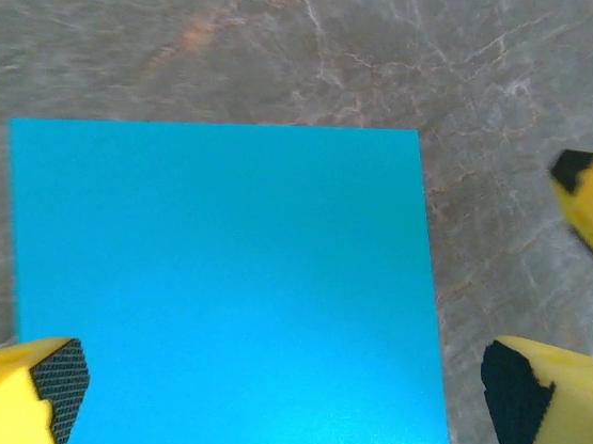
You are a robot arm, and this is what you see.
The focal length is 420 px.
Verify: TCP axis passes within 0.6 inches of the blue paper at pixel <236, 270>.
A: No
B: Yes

A

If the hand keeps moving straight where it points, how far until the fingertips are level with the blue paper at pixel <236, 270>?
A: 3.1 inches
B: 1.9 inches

A

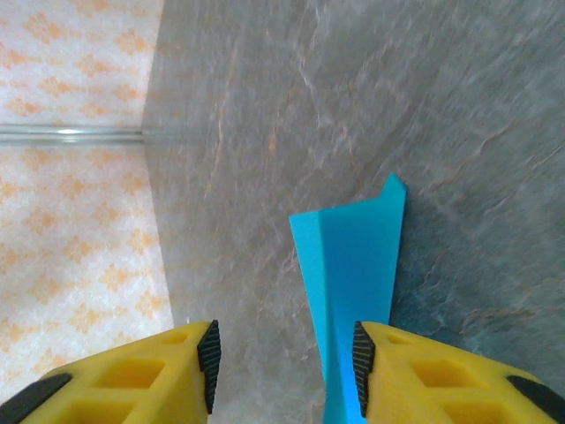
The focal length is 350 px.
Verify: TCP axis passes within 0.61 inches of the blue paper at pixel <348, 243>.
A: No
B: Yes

A

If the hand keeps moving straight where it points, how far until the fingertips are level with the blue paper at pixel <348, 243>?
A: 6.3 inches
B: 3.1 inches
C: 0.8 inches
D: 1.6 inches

B

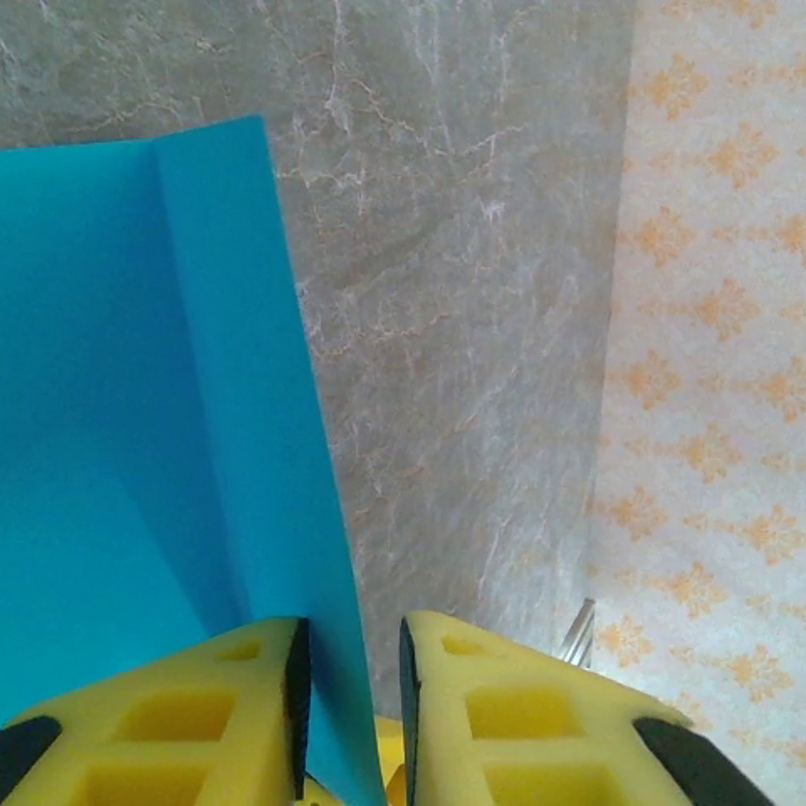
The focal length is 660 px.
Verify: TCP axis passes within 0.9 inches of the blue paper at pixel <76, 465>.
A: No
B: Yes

A

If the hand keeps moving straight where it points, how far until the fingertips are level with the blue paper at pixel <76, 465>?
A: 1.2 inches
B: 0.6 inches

A

